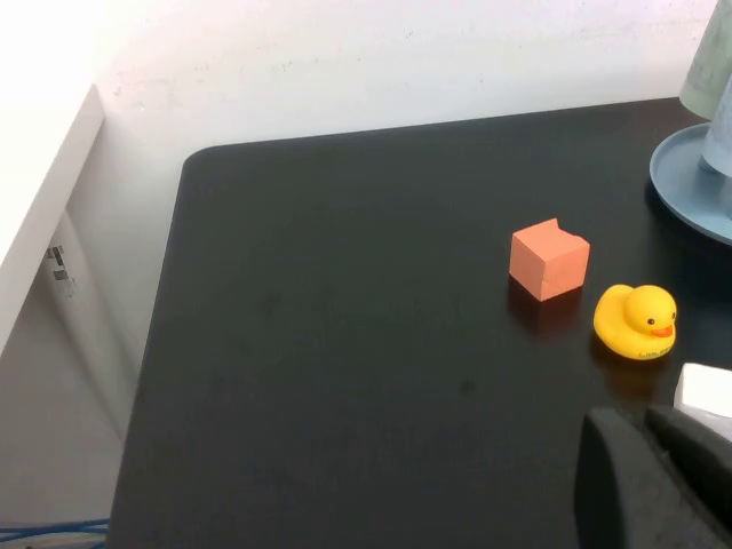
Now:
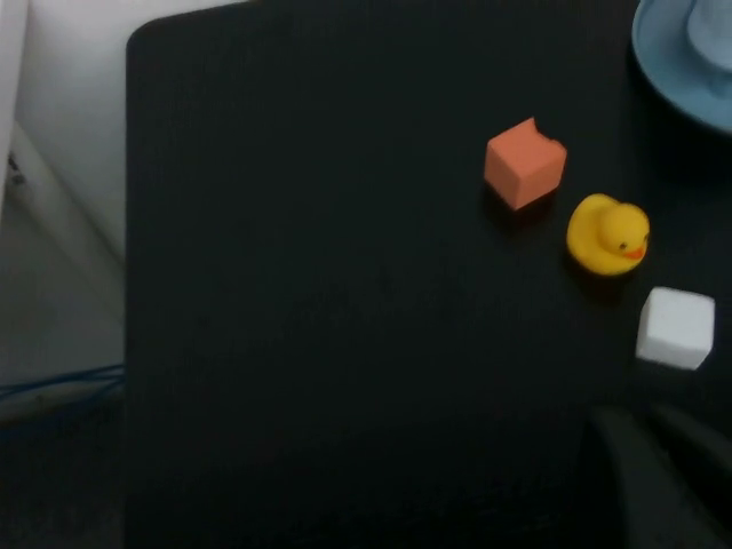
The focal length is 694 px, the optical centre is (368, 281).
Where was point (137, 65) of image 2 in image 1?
[192, 175]
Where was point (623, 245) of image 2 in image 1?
[651, 320]
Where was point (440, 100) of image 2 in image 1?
[469, 211]
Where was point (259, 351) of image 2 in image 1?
[270, 405]
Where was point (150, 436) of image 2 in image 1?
[144, 477]
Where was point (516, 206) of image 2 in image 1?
[541, 297]
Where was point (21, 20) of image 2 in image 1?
[95, 124]
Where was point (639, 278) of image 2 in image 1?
[671, 367]
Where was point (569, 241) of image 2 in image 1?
[596, 326]
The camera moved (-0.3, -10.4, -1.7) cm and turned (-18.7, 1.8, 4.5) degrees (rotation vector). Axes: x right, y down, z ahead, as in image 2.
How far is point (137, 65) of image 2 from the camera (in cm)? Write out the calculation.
Match in image 1: (192, 175)
Lens distortion: small
Without the rotation = (192, 175) rotated by (18.7, -1.8, -4.5) degrees = (129, -63)
Disparity in y = -63 - 65 = -128 px
Pixels from centre = -63 - 281 = -344 px
Depth = (focal length * move down - pixels from centre * move ahead) / disparity = (694 * (-10.4) - (-344) * (-1.7)) / (-128) = (-7217.6 - 584.8) / (-128) = -7802.4 / (-128) = 61.0 cm
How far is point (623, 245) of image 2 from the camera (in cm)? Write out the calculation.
Match in image 1: (651, 320)
Lens distortion: small
Without the rotation = (651, 320) rotated by (18.7, -1.8, -4.5) degrees = (630, 67)
Disparity in y = 67 - 245 = -178 px
Pixels from centre = 67 - 281 = -214 px
Depth = (focal length * move down - pixels from centre * move ahead) / disparity = (694 * (-10.4) - (-214) * (-1.7)) / (-178) = (-7217.6 - 363.8) / (-178) = -7581.4 / (-178) = 42.6 cm
